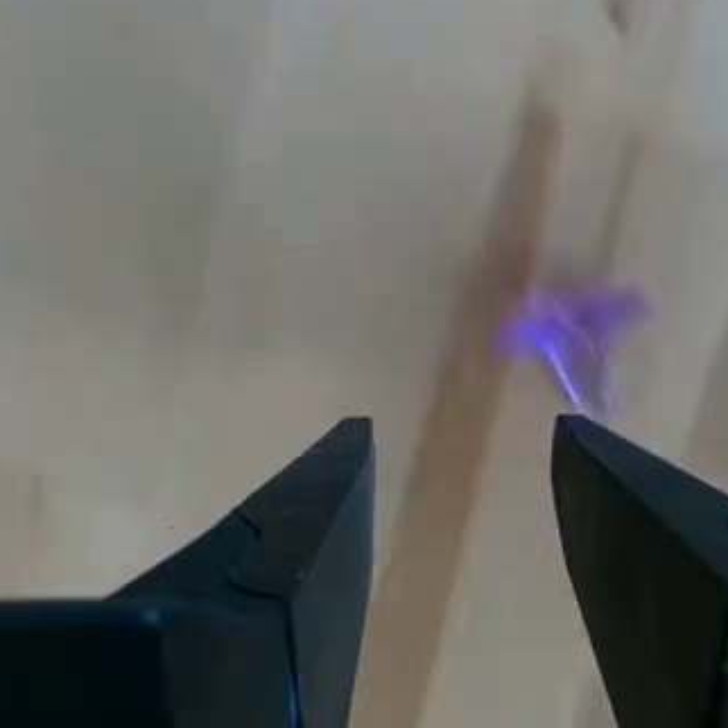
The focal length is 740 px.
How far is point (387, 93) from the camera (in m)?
0.120
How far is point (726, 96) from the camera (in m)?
0.115
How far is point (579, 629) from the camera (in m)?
0.134
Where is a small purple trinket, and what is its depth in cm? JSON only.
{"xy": [566, 333], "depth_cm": 12.4}
